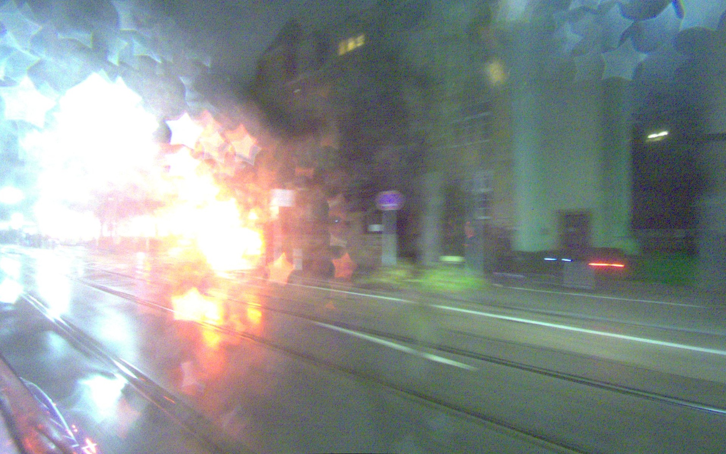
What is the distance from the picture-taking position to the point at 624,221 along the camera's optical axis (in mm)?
25543

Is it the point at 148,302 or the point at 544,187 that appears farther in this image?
the point at 148,302

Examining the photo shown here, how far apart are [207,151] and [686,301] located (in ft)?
118

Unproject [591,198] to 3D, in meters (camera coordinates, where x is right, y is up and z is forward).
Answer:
(13.48, 1.54, 21.76)

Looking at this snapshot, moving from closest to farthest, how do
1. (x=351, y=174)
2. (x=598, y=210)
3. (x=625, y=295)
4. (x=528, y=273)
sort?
(x=625, y=295) < (x=528, y=273) < (x=351, y=174) < (x=598, y=210)

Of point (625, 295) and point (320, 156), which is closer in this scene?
point (625, 295)

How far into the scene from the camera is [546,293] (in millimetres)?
9792

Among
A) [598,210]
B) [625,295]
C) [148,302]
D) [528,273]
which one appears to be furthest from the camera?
[148,302]

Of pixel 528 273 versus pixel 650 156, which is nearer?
pixel 528 273

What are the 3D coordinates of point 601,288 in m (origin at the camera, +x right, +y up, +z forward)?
(6.07, -1.52, 9.36)

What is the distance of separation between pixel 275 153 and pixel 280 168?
5.30 ft

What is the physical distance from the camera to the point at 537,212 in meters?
21.7

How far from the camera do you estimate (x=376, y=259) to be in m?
17.2

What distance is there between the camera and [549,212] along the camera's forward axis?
23291mm

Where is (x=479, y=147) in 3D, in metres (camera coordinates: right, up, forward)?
(6.51, 4.05, 20.16)

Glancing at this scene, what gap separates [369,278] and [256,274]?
3.96 meters

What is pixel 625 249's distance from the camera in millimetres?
23057

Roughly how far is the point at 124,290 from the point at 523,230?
1805 cm

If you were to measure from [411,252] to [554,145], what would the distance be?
1136 centimetres

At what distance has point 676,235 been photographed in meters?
30.2

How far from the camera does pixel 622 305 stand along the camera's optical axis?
317 inches

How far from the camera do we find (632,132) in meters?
30.8

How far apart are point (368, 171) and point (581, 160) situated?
14386 millimetres
